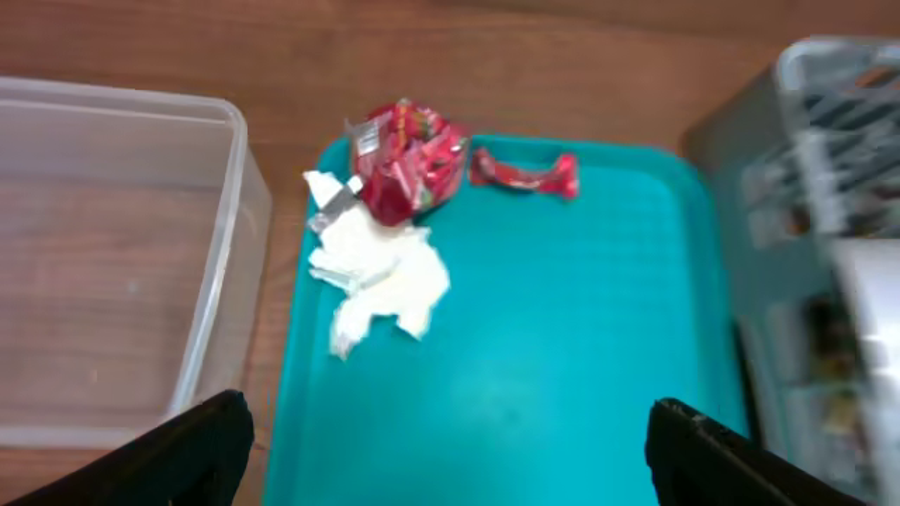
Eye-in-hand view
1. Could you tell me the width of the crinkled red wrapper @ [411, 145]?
Approximately 3.2 inches.
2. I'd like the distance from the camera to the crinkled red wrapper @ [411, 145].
Approximately 12.2 inches.
